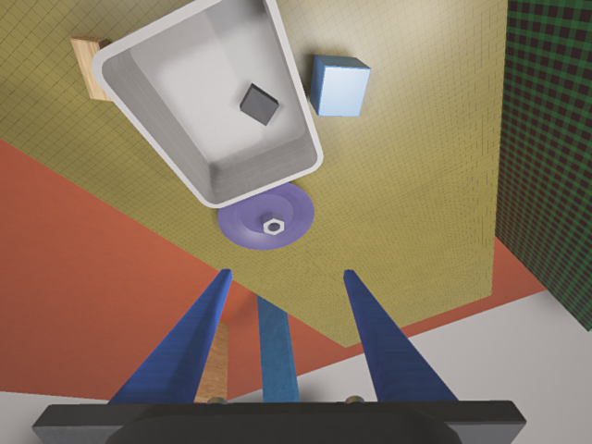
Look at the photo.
The estimated depth of the block at (x=258, y=104) from the camera is 32.4 cm.
Going straight from the block at (x=258, y=104) to the point at (x=383, y=190) covers 29.1 cm.
The point at (x=385, y=228) and the point at (x=68, y=171) sit about 58.4 cm from each other.
The nut at (x=273, y=227) is at a depth of 50.0 cm.
